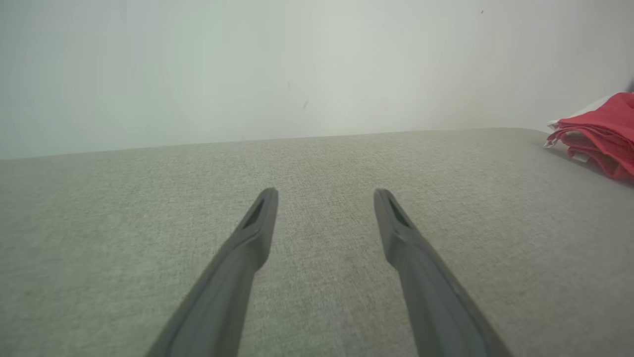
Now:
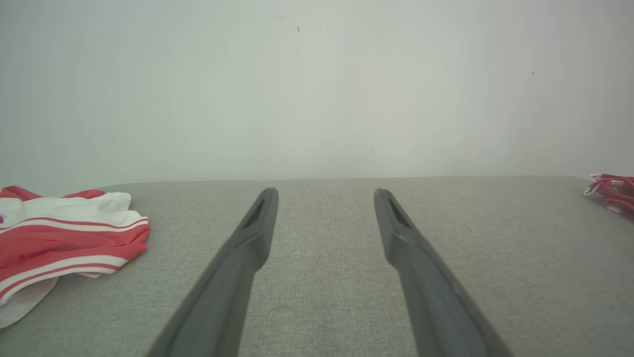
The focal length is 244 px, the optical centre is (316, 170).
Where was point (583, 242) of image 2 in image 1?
[575, 194]
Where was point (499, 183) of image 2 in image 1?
[455, 134]
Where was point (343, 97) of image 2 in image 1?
[260, 34]
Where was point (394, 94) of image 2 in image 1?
[327, 32]
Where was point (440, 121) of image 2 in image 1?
[383, 70]
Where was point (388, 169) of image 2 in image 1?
[327, 132]
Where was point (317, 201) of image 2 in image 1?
[207, 169]
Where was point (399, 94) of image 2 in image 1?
[334, 33]
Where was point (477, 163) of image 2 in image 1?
[423, 121]
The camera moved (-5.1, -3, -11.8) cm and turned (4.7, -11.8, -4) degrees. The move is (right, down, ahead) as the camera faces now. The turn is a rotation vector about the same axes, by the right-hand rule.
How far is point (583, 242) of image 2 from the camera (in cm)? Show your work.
Match in image 1: (575, 194)
Lens distortion: too large to triangulate
Depth ~ 26.7 cm
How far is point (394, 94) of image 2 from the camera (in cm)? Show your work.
Match in image 1: (327, 32)
Lens distortion: small
With the camera's turn undone = (327, 32) rotated by (-4.7, 11.8, 4) degrees = (386, 56)
Parallax in y = 56 - 94 = -38 px
Pixels from centre = 56 - 170 = -114 px
Depth = (focal length * move down - pixels from centre * move ahead) / parallax = (244 * (-3) - (-114) * (-11.8)) / (-38) = (-732 - 1345.2) / (-38) = -2077.2 / (-38) = 54.7 cm
